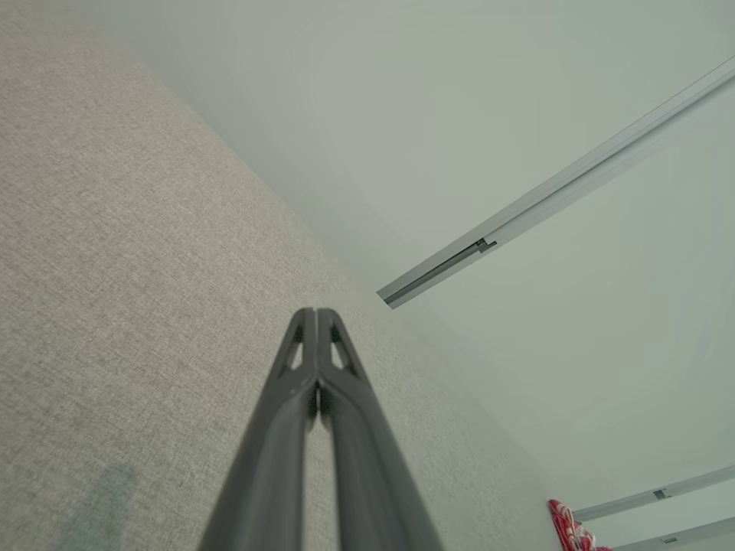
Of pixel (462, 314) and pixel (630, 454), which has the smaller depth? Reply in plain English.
Pixel (462, 314), by the look of it.
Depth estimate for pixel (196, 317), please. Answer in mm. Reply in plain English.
It's 212mm away.
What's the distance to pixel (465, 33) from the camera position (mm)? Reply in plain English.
593mm.
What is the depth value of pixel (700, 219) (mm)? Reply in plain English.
742mm, roughly.
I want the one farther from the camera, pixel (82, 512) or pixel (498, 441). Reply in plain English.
Farther: pixel (498, 441)
